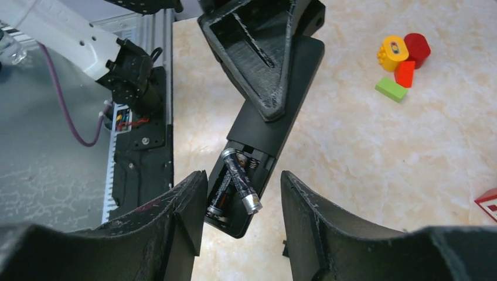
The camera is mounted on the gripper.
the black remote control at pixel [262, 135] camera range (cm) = 17
